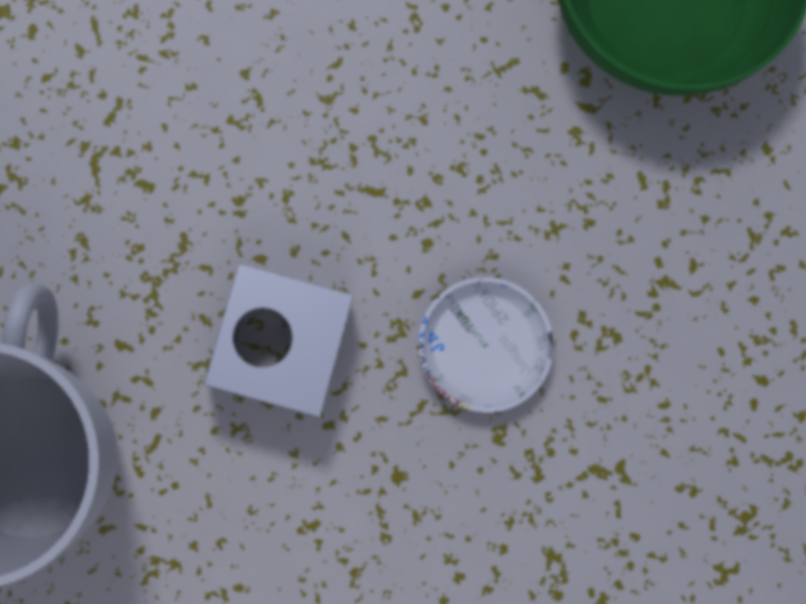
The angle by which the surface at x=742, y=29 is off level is 44°.
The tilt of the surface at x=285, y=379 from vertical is 90°.
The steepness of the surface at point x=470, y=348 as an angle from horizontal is 0°.
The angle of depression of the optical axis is 84°.
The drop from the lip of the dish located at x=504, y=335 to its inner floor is 1 cm.
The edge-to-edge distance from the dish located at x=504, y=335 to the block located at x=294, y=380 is 4 cm.
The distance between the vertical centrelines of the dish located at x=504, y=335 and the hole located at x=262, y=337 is 11 cm.
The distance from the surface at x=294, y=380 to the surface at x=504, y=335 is 11 cm.
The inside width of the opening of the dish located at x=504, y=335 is 6 cm.
